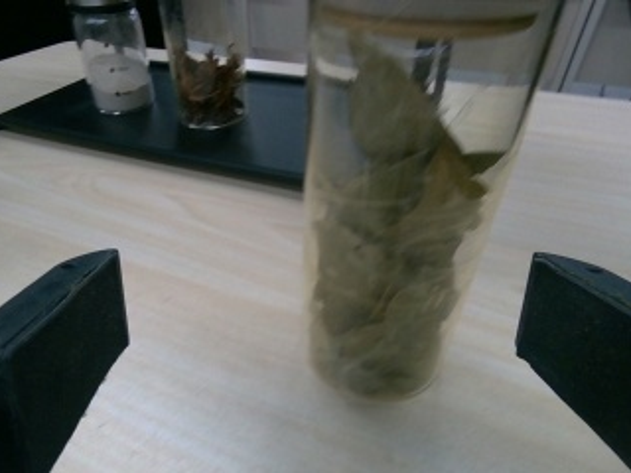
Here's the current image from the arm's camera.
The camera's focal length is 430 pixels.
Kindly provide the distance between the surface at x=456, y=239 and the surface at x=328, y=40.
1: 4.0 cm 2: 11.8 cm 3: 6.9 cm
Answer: 3
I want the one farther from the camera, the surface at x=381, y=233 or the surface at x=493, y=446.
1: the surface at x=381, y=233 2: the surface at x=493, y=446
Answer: 2
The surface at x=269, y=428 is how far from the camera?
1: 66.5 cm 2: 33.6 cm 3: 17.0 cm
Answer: 3
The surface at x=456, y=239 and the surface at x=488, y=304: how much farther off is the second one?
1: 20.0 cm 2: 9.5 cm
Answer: 2
